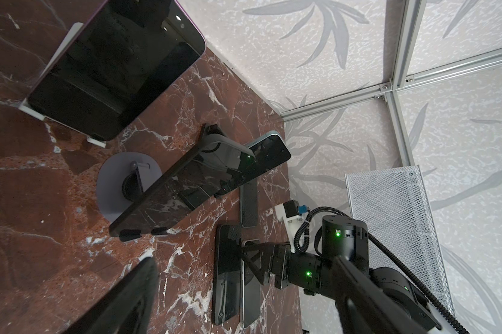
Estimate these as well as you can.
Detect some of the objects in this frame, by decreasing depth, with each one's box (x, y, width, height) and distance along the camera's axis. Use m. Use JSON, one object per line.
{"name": "perforated metal panel", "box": [345, 166, 109, 149], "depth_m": 0.584}
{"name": "black smartphone", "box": [239, 178, 19, 50], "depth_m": 0.478}
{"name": "black smartphone", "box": [212, 225, 31, 100], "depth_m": 0.356}
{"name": "black smartphone", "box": [216, 130, 75, 67], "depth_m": 0.305}
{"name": "gray round phone stand", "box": [96, 152, 66, 70], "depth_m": 0.228}
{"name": "black smartphone", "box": [109, 133, 146, 108], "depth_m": 0.168}

